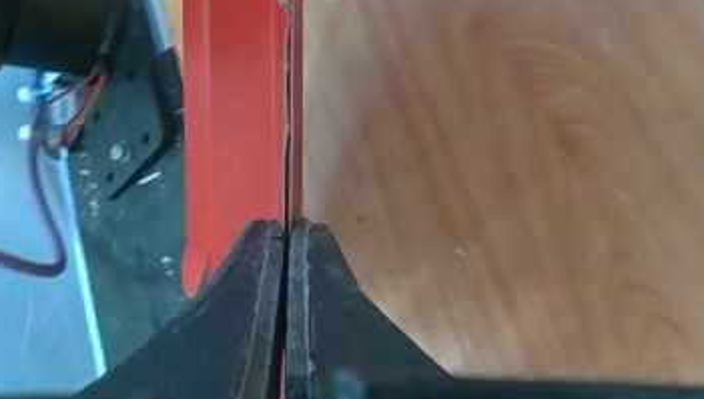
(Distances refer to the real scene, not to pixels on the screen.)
> How far would I have to move to get from pixel (574, 55) to pixel (352, 115) in a straight line?
0.101 meters
> Find the distance between pixel (574, 55) and the camera.
0.276 meters
> How far is pixel (508, 231) beyond pixel (151, 365) as seen from the camera?
0.208 meters
